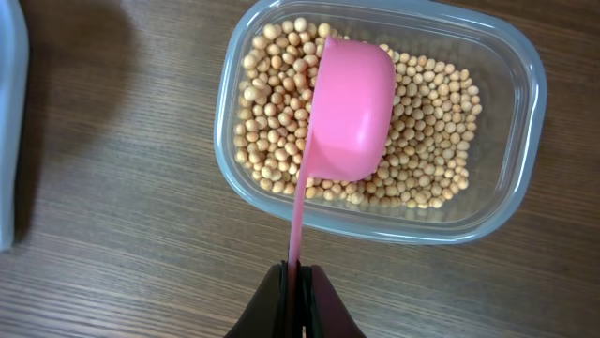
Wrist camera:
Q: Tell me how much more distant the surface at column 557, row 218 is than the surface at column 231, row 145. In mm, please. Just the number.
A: 68
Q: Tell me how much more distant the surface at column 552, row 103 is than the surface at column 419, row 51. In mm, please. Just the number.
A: 41
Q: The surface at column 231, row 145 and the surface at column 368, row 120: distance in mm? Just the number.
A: 69
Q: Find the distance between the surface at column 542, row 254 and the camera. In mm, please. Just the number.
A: 223
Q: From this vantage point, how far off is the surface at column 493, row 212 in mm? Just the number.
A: 152
